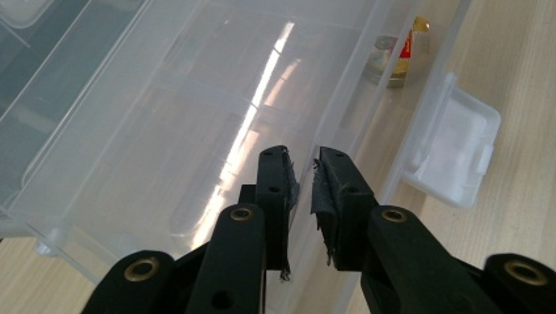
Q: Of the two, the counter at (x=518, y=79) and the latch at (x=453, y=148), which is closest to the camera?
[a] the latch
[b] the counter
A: [a]
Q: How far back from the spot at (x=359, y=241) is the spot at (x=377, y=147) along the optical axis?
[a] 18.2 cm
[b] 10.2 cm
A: [a]
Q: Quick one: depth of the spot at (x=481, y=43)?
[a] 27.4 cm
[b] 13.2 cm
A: [a]
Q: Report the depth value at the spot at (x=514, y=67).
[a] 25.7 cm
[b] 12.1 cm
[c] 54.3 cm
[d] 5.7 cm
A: [a]
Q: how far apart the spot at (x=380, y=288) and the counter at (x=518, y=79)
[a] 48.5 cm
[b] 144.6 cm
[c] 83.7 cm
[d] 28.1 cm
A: [d]
